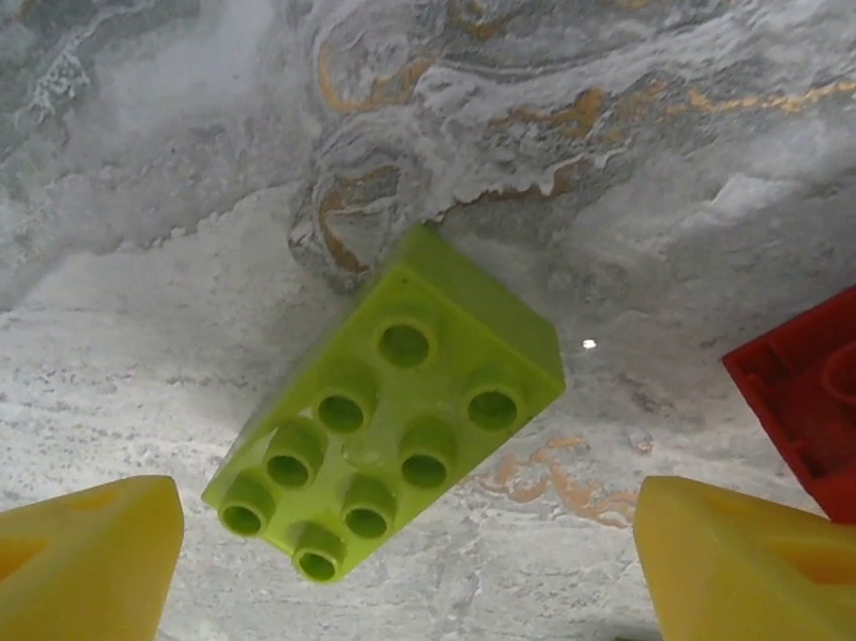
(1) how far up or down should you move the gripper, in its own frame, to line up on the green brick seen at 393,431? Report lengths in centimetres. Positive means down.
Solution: -1.3
